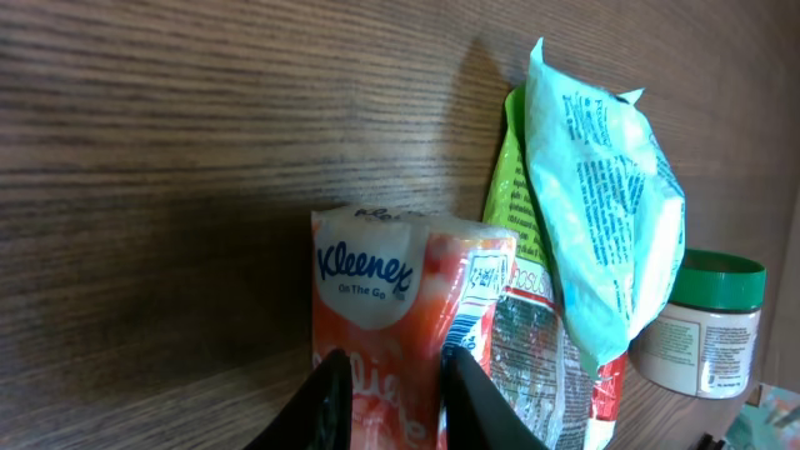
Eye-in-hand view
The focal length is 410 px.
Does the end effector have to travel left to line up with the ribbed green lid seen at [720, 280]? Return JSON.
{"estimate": false}
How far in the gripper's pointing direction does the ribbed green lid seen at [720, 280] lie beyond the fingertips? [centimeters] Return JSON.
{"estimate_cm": 12.9}
